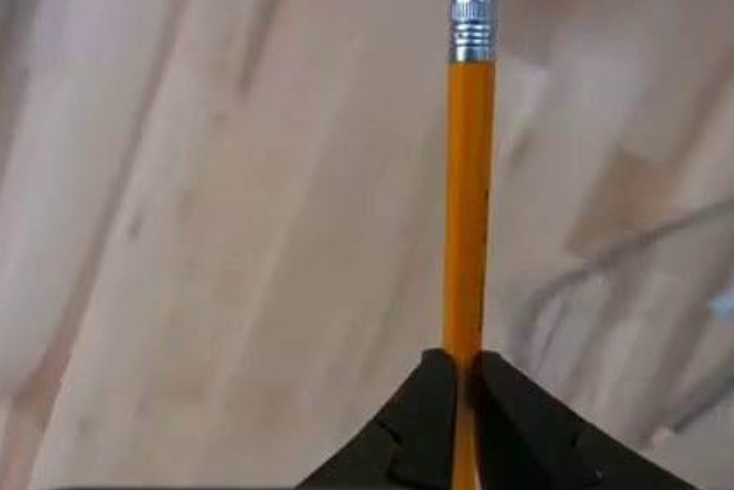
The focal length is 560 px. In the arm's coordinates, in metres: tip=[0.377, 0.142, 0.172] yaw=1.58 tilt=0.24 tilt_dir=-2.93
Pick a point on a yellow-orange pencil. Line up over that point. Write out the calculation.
Yellow-orange pencil: pixel (466, 210)
Spot straight below the gripper: (460, 281)
Offset right in the image ≈ -0.002 m
Offset up in the image ≈ 0.033 m
Image right, in the arm's axes = (cos(yaw), sin(yaw)) = (cos(1.58), sin(1.58)) = (-0.009, 1.000)
Image up, in the arm's axes = (-sin(yaw), cos(yaw)) = (-1.000, -0.009)
Move = offset right × image right + offset up × image up = -0.002 × (-0.009, 1.000) + 0.033 × (-1.000, -0.009) = (-0.033, -0.002) m
Target = tip + move = (0.377, 0.142) + (-0.033, -0.002) = (0.344, 0.140) m
Distance to move = √((-0.033)² + (-0.002)²) = 0.033 m
Lined up before the move (within 0.02 m)? 0.033 ≥ 0.02, so no
